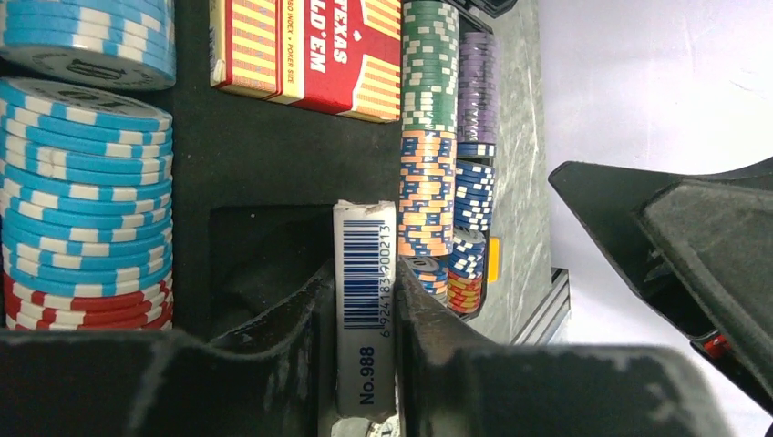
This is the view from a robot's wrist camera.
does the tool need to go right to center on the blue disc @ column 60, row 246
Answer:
nope
